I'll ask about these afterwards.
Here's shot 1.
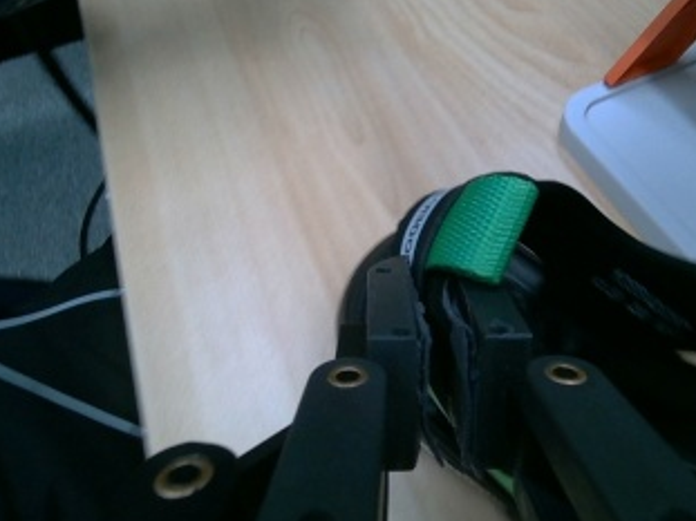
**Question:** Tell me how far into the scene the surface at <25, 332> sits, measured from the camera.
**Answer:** About 0.294 m from the camera.

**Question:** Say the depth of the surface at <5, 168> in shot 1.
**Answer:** I'd say 1.228 m.

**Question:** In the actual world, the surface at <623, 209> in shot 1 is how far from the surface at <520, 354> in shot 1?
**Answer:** I get 0.159 m.

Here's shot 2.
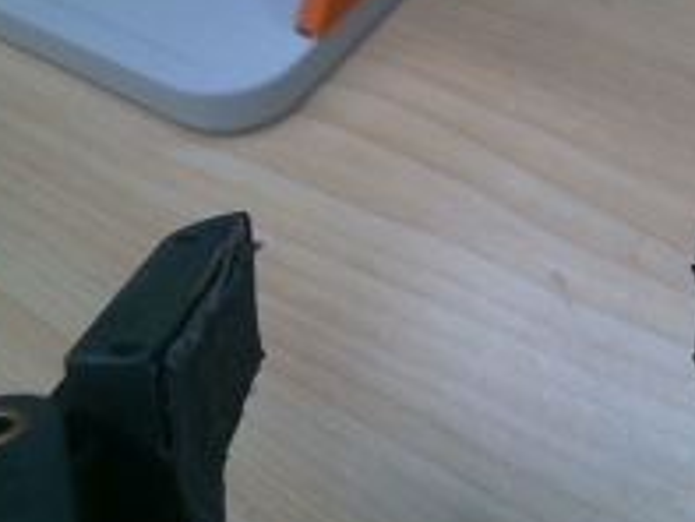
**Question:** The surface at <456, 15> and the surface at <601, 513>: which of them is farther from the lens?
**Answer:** The surface at <456, 15> is further away.

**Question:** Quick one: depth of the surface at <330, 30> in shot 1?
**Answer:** Maybe 0.298 m.

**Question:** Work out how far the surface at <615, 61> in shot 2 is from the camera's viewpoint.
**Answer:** The depth is 0.198 m.

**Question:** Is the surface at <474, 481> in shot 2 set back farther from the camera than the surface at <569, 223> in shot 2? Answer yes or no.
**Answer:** No

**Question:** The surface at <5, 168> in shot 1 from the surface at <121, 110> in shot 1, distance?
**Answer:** Straight line: 1.170 m.

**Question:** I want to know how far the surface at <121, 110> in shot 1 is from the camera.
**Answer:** Approximately 0.289 m.

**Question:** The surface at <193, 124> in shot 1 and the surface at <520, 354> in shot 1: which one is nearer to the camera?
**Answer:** Going with the surface at <520, 354> in shot 1.

